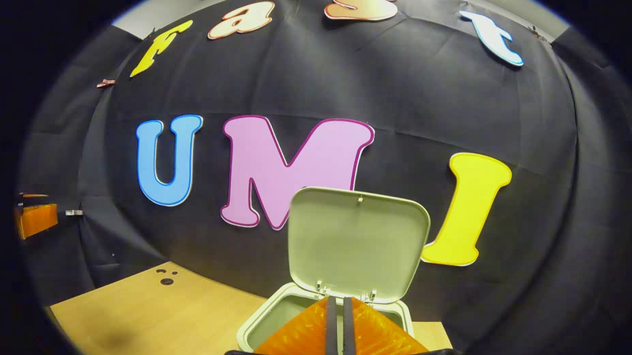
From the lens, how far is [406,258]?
0.873 feet

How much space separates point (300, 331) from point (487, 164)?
1.577 ft

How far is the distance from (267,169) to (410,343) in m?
0.465

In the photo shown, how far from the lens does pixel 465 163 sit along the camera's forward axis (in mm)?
376

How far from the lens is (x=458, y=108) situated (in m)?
0.372

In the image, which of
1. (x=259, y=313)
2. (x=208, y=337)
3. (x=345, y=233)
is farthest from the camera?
(x=208, y=337)

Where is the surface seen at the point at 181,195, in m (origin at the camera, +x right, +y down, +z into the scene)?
(-0.403, 0.045, 0.558)

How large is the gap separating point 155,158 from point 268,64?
17.94 inches

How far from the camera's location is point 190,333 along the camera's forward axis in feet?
1.184

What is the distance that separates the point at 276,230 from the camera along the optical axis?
0.508 metres

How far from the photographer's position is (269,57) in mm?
468

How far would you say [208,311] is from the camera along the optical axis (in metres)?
0.488

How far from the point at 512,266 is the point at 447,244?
246 millimetres

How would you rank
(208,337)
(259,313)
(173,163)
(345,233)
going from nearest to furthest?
1. (259,313)
2. (345,233)
3. (208,337)
4. (173,163)

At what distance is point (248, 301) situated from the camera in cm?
58.7

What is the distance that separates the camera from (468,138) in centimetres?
37.2

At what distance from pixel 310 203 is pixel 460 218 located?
13.18 inches

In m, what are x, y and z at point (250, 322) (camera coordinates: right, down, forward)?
(-0.088, 0.197, 0.203)

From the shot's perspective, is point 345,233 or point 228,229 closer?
point 345,233

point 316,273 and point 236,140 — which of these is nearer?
point 316,273

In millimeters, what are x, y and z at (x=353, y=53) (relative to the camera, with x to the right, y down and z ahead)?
(75, -330, 421)

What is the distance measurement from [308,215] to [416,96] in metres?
0.350
